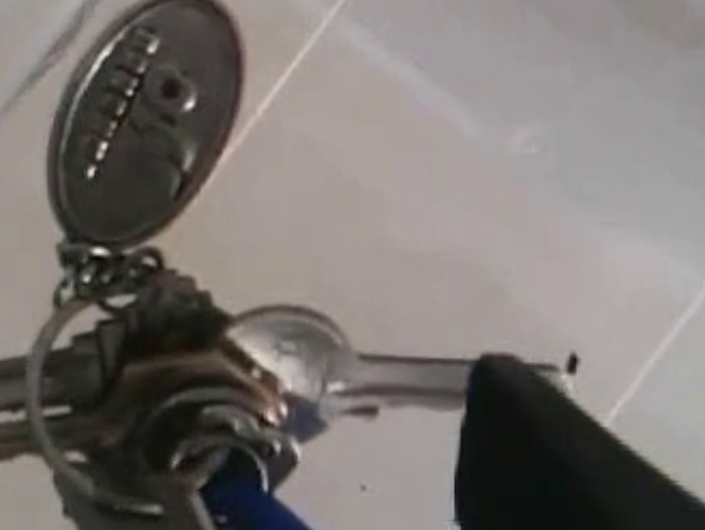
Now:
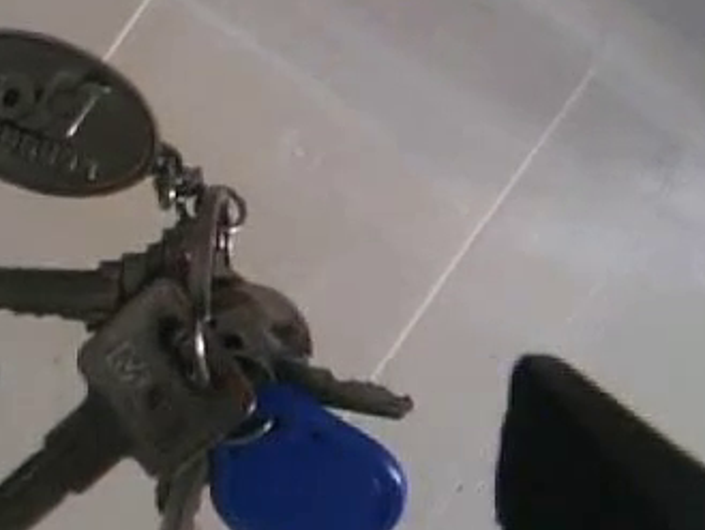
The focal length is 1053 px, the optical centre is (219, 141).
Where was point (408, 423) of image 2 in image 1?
hidden
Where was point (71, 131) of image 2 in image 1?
moved
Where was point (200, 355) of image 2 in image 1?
moved
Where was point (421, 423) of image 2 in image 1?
hidden
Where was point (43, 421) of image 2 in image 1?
hidden
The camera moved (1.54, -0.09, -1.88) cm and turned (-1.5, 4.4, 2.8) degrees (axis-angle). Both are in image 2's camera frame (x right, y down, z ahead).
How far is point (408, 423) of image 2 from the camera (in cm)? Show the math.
Match in image 1: hidden, so can't triangulate
Depth by eye ≈ 34.0 cm
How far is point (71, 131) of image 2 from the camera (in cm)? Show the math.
Match in image 1: it moved, so can't triangulate
Depth by eye ≈ 16.5 cm
